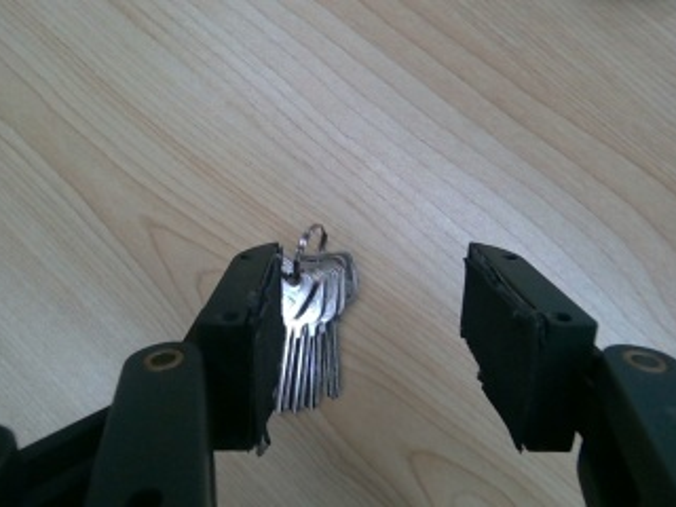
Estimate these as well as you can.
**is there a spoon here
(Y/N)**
N

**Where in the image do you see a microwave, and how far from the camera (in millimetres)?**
I don't see the microwave anywhere in the frame.

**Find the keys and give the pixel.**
column 311, row 328

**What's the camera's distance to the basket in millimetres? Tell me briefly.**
I can't see the basket here.

